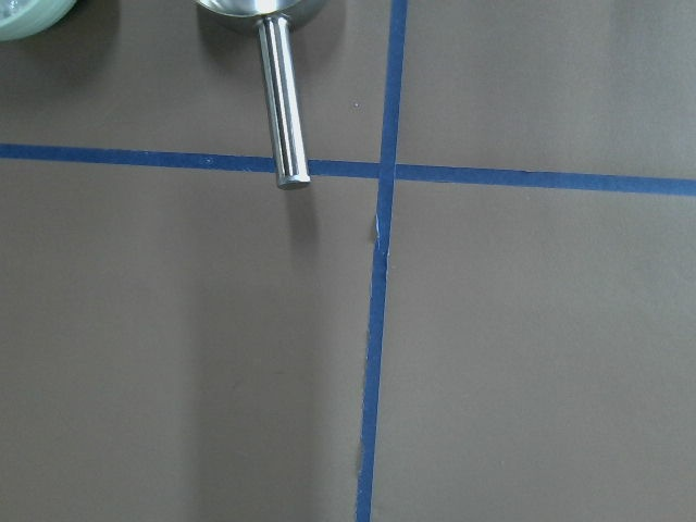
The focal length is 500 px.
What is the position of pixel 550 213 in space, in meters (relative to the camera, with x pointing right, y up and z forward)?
(0.129, 0.029, 0.321)

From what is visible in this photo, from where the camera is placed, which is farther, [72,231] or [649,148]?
[72,231]

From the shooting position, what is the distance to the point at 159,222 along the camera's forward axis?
340mm

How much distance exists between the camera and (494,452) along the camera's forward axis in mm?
332

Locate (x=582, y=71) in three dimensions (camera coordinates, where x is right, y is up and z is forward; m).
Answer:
(0.146, 0.118, 0.315)

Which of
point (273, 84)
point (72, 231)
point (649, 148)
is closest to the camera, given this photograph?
point (273, 84)

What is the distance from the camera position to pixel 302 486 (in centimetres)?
34.3

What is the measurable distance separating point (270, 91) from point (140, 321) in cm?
18.0

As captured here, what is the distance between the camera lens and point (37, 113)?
34.2cm

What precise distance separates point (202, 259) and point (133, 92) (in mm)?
120

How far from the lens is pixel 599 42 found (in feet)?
1.028

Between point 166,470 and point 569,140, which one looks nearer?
point 569,140

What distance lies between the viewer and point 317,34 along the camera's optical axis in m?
0.325

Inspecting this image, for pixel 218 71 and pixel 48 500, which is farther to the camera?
pixel 48 500

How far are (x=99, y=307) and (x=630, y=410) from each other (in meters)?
0.360

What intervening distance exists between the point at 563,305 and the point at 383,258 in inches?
4.72

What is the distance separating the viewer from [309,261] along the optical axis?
334 millimetres

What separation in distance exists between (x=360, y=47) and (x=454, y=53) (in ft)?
0.196

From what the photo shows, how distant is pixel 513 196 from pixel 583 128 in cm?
6.0

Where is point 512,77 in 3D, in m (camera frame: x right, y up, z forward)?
(0.103, 0.115, 0.318)

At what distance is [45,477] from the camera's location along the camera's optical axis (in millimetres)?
356

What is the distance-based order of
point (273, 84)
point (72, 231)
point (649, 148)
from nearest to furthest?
1. point (273, 84)
2. point (649, 148)
3. point (72, 231)

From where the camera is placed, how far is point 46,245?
34.7cm
